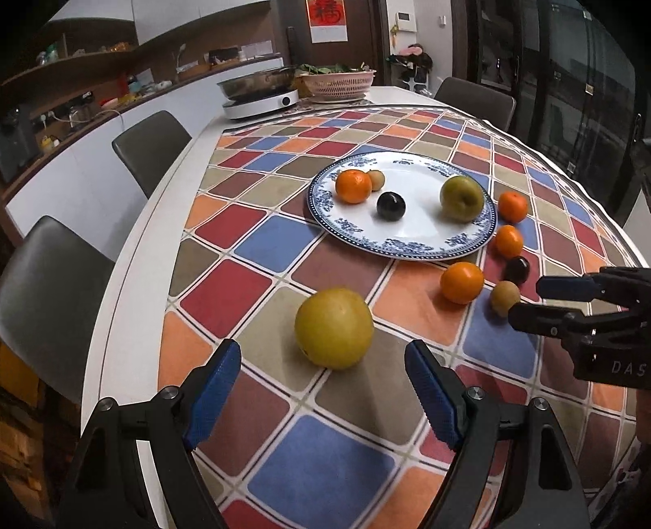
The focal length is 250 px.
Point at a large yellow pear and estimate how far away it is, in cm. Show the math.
Pixel: (333, 324)
Edges: (321, 290), (347, 367)
Span in the image = √((347 - 321)² + (367 - 290)²) = 81 px
True span ≈ 4.7 cm
Depth = focal length × true span / span in the image = 250 × 4.7 / 81 = 14.5 cm
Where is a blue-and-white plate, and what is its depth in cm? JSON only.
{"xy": [423, 236], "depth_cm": 22.3}
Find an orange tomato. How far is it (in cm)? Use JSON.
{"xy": [462, 281], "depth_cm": 16.2}
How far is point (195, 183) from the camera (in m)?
0.37
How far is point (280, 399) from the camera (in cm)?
14.9
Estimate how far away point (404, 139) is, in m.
0.40
